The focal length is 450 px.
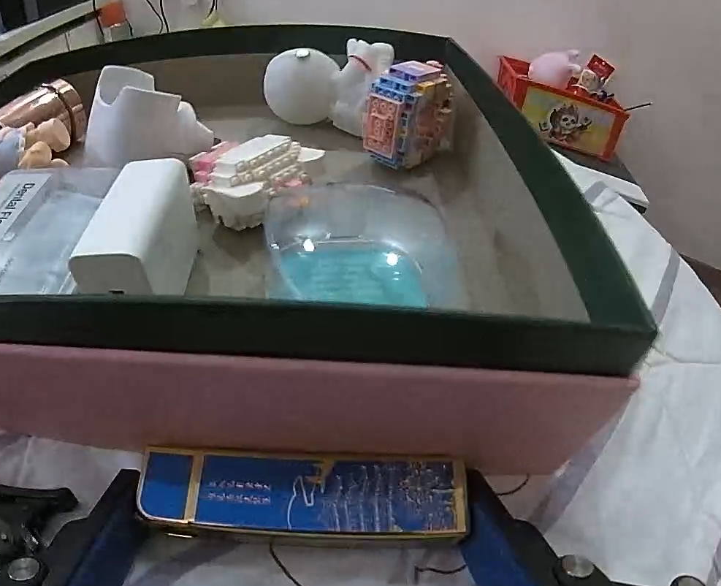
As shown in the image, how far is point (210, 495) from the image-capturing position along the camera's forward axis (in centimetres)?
9.0

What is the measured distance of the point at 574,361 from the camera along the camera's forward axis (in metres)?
0.080

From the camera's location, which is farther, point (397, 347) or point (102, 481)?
point (102, 481)

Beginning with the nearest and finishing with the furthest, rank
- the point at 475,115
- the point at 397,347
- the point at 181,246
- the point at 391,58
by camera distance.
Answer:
the point at 397,347, the point at 181,246, the point at 475,115, the point at 391,58

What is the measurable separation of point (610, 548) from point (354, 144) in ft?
0.696

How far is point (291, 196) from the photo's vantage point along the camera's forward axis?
0.449ft

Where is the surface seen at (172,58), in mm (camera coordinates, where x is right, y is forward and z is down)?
(-109, 237, -151)

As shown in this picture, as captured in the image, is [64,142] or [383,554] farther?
[64,142]

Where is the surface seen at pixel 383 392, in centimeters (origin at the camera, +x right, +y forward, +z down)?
(0.4, 8.3, 1.8)

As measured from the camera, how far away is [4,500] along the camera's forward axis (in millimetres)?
81

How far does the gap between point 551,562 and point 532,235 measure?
9.5 centimetres

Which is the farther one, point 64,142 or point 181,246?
point 64,142

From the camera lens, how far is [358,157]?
0.725 feet

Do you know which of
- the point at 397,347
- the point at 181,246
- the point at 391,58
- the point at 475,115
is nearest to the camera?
the point at 397,347

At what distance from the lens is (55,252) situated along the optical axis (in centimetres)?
11.3

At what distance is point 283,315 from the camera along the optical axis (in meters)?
0.072

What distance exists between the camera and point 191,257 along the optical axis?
147mm

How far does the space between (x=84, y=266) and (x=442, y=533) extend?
0.110 metres

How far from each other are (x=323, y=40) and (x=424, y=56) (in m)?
0.060

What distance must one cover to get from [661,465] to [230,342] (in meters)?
0.139

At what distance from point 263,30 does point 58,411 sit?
0.777ft

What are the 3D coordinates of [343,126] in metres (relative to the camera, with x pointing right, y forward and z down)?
(-0.007, 0.230, -0.089)

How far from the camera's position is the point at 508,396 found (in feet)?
0.276
